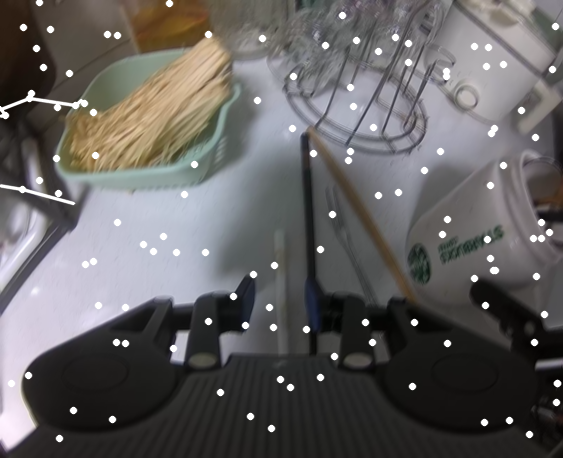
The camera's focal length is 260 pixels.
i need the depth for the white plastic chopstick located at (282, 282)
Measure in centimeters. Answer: 18.7
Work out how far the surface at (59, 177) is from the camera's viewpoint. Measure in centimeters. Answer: 20.1
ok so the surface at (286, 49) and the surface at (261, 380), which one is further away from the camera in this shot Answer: surface at (286, 49)
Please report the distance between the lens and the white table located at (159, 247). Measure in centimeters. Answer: 18.8
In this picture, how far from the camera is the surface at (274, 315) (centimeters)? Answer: 17.8
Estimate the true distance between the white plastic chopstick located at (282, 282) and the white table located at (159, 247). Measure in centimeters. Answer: 9.7
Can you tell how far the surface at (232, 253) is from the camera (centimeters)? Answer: 19.2
